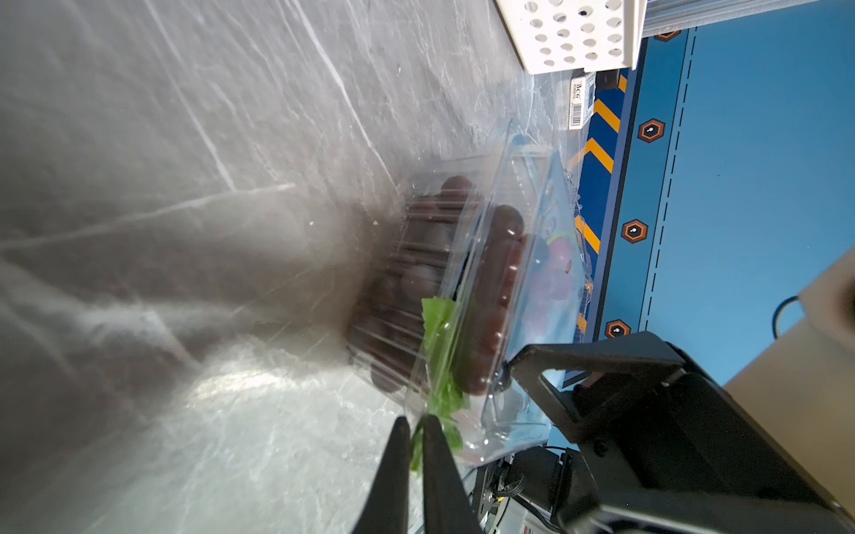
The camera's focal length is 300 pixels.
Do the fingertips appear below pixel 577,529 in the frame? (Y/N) N
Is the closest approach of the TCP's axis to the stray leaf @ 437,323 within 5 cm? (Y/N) Y
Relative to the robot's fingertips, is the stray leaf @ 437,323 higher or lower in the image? higher
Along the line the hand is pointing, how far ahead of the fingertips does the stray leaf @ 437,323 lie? 27 mm
